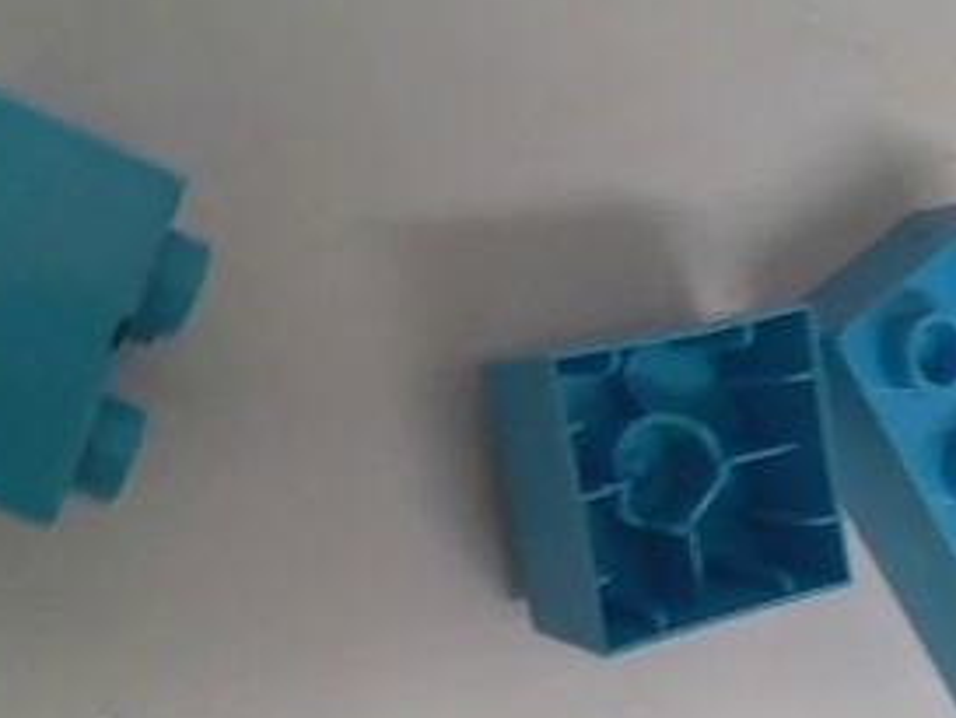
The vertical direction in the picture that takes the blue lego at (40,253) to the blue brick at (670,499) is down.
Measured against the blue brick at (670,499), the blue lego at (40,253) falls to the left in the image.
